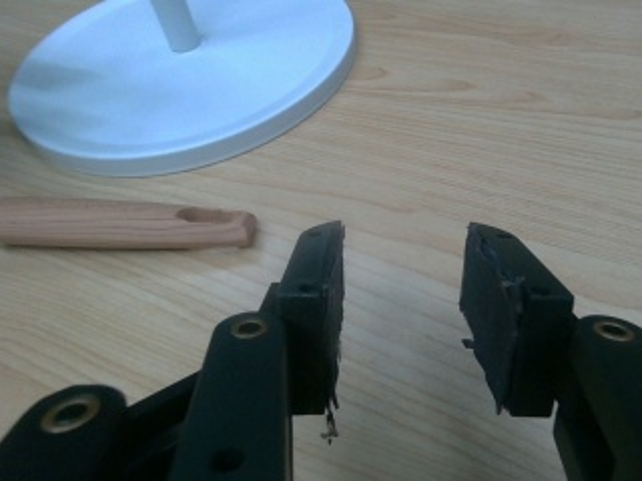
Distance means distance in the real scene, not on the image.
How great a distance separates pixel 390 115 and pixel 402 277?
0.324 ft

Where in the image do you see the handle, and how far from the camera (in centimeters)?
(101, 223), 18.6 centimeters

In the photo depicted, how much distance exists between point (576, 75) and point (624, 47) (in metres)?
0.041

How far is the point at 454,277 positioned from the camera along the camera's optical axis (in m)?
0.164

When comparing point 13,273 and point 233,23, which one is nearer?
point 13,273

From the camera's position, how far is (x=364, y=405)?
0.142m

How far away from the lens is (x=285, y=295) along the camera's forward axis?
7.7cm

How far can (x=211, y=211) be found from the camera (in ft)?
0.611

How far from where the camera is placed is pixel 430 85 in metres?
0.235

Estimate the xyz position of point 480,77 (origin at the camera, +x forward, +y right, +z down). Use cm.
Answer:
(23.4, 8.9, -9.1)

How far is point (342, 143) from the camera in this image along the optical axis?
0.218m

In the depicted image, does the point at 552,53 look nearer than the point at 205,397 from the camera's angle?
No

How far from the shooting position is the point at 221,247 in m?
0.185

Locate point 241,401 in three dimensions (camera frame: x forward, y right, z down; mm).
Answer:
(58, -10, 21)

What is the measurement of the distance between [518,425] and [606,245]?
8.1 cm

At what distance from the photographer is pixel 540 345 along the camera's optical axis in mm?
72

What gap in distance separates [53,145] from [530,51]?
0.264 meters

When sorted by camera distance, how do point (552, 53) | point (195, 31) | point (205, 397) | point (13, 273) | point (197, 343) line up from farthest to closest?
point (195, 31) > point (552, 53) > point (13, 273) > point (197, 343) > point (205, 397)
